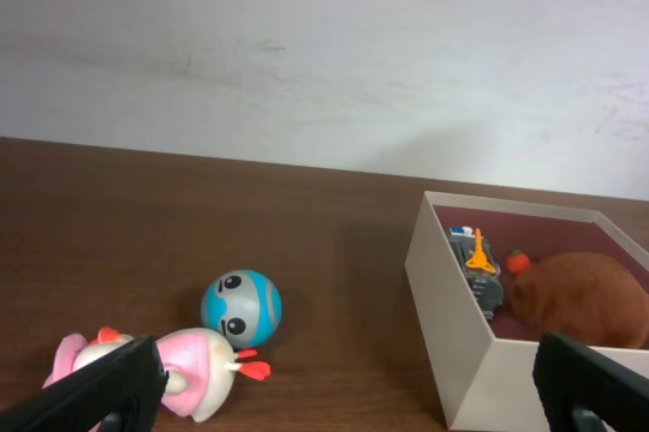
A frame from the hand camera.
**Question:** If the gripper slid straight sideways into the pink-white duck toy at pixel (198, 355), which side of the pink-white duck toy at pixel (198, 355), as the camera sees it, would not take the hit, right or left?
**Answer:** left

**Question:** To measure how far the blue toy at pixel (240, 307) is from the gripper, holding the tape's zero end at the gripper, which way would the tape run as seen from the camera, right or left?
**Answer:** left

**Question:** Holding the gripper still, which way must the blue toy at pixel (240, 307) be shifted, right or left as the camera sees it, to end up at the gripper?
**Answer:** right

